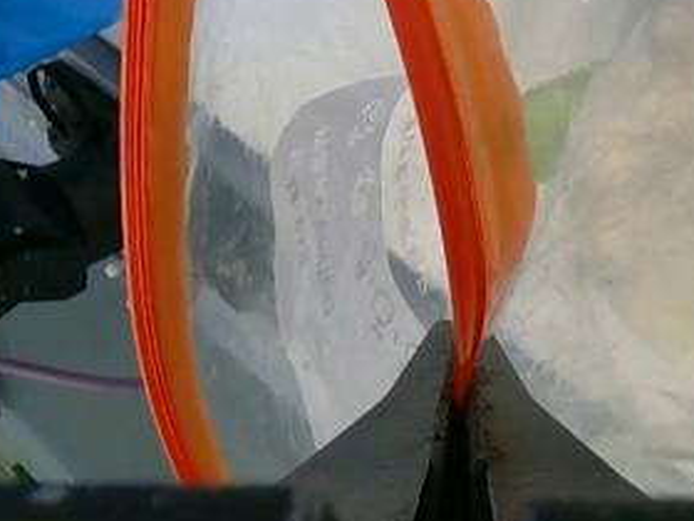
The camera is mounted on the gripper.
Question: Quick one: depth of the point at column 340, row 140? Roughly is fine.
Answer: 18 in

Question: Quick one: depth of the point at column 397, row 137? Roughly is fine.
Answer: 17 in

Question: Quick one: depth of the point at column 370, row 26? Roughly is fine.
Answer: 17 in

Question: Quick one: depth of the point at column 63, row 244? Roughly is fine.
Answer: 21 in

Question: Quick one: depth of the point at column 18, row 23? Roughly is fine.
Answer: 16 in

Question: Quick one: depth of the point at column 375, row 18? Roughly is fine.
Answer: 16 in

